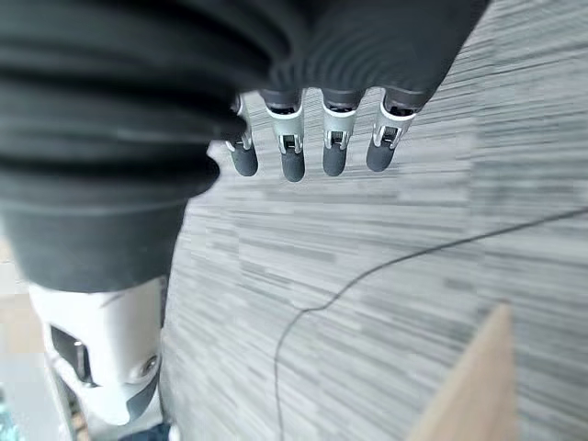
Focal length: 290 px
Query: which is nearer, pixel (489, 153) or pixel (317, 198)
Result: pixel (489, 153)
Query: Can you tell how far pixel (121, 340) is from the camera in millimetres? No need to be exact. Number only.
Result: 151
Query: ok so pixel (560, 95) and pixel (141, 293), which one is further away from the camera in this shot
Result: pixel (560, 95)
